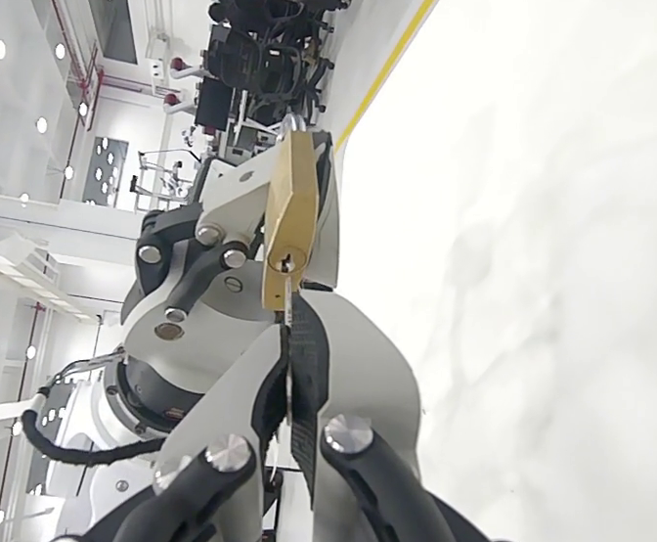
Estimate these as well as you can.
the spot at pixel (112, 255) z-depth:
198.1 inches
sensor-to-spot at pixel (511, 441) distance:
9.9 inches
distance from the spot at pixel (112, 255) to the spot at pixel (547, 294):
212.2 inches
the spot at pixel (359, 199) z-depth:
21.1 inches
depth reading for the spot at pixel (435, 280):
14.0 inches
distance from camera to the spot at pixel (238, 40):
178.1 inches
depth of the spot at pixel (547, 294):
9.8 inches
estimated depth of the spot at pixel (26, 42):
216.8 inches
